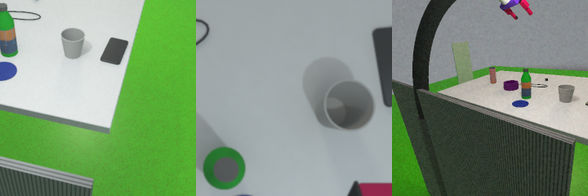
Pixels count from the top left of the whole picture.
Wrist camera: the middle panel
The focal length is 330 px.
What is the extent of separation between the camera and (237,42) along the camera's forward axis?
1.937ft

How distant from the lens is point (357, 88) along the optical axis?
1.827 feet

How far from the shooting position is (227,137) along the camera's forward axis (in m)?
0.556

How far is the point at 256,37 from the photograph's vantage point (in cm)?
60.1

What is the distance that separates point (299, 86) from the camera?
0.604m

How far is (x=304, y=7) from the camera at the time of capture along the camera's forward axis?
633mm
